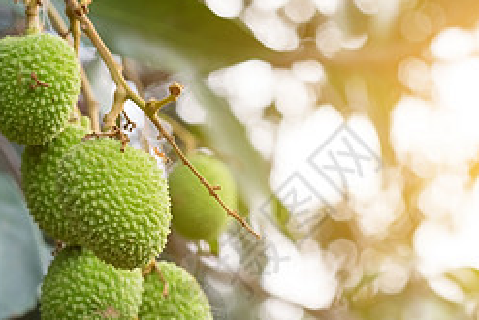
A gripper closing on the unripe lychee fruit at x=115, y=202 needs an opening of about 26 mm.
The nearer to the camera, of the green leaf at x=161, y=20 and the bunch of lychee, is the bunch of lychee.
A straight line from the green leaf at x=161, y=20 to the unripe lychee fruit at x=115, y=202 would be 118 mm long.
